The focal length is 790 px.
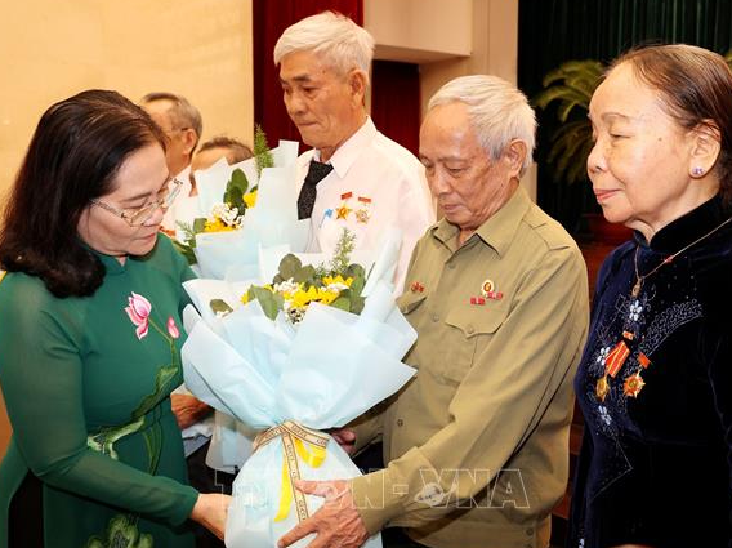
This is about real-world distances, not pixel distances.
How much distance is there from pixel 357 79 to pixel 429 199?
493mm

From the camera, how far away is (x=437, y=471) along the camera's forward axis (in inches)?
58.8

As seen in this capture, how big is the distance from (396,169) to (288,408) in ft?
4.49

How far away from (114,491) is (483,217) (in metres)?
0.96

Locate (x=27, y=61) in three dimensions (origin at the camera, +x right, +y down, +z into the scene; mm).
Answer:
(-2054, -1291, 4857)

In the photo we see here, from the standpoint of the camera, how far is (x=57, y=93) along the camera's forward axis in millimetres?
5022

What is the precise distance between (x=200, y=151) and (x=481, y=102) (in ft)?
6.80

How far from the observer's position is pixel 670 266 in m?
1.39

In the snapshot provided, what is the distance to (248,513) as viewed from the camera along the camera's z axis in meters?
1.47

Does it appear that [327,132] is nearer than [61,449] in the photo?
No

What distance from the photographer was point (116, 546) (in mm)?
1656

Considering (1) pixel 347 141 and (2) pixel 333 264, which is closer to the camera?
(2) pixel 333 264

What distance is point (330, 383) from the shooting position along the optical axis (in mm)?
1436

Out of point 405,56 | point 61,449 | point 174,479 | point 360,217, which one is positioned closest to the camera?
point 61,449

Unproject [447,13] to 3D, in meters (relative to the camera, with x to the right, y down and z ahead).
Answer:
(0.88, -2.80, 8.56)

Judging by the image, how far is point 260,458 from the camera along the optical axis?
1485 mm

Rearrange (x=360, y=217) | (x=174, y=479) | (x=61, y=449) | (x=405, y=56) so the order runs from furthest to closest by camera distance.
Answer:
(x=405, y=56)
(x=360, y=217)
(x=174, y=479)
(x=61, y=449)

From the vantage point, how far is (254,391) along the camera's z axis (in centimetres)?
145

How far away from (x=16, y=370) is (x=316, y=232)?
1245 mm

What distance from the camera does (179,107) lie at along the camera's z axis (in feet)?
12.0

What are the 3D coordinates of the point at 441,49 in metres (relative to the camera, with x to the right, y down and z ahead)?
(0.81, -2.42, 8.59)

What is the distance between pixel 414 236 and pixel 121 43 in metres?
3.37

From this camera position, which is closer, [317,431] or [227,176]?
[317,431]
